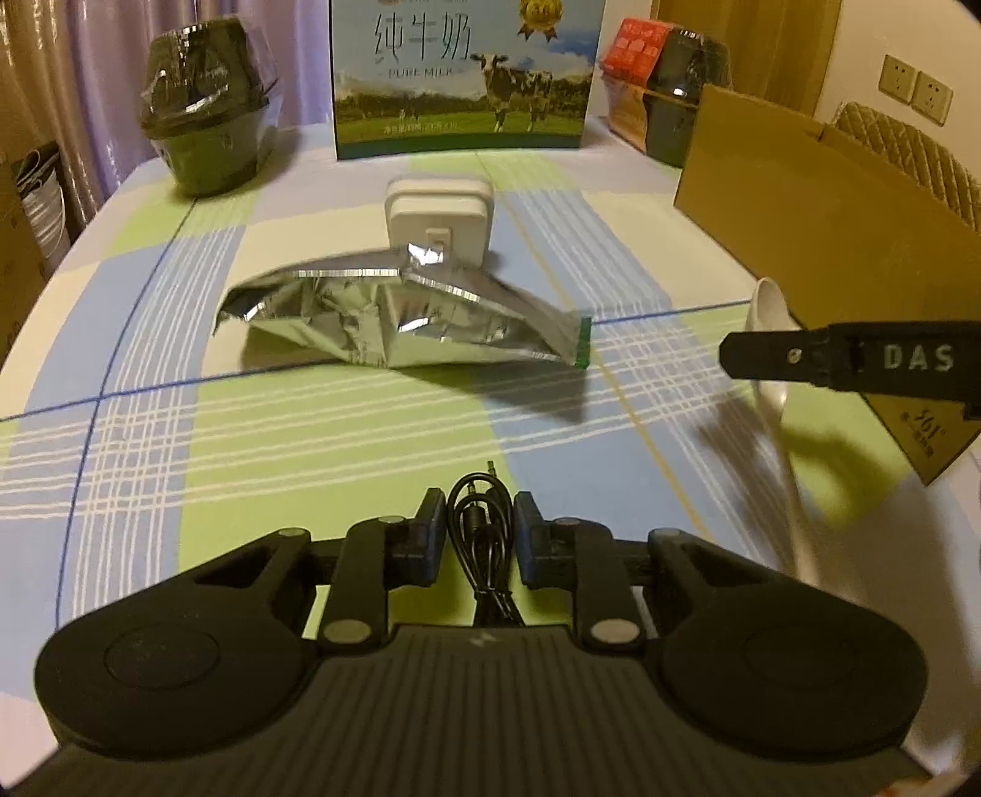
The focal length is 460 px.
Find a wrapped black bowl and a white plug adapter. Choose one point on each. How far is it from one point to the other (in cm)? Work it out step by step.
Wrapped black bowl: at (205, 123), depth ~ 28.2 cm
White plug adapter: at (439, 211), depth ~ 23.5 cm
Offset in the image plane ~ 24.4 cm
Depth offset = 28.2 - 23.5 = 4.7 cm
Total distance = sqrt(offset in the image plane**2 + depth offset**2) = sqrt(24.4**2 + 4.7**2) = 24.8 cm
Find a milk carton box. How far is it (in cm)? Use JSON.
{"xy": [465, 80], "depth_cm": 37.3}
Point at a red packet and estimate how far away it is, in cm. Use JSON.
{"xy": [637, 43], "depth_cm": 40.4}
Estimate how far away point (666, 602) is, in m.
0.078
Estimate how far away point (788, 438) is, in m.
0.211
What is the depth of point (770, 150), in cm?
25.6
